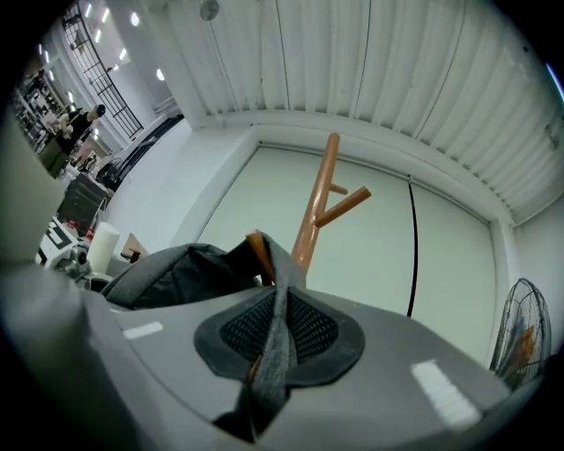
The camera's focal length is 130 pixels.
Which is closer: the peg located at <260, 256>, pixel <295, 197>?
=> the peg located at <260, 256>
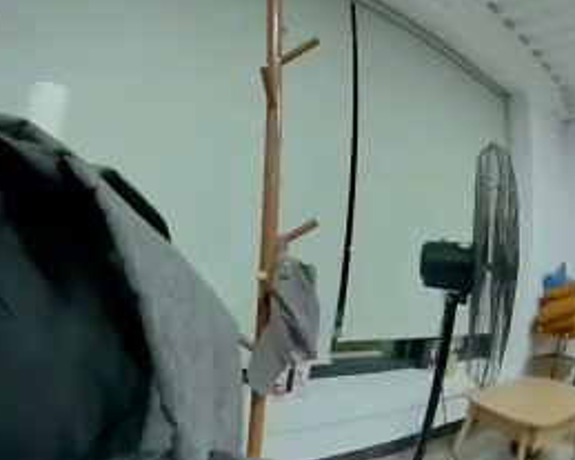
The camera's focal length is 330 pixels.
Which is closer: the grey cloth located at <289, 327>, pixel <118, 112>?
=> the grey cloth located at <289, 327>
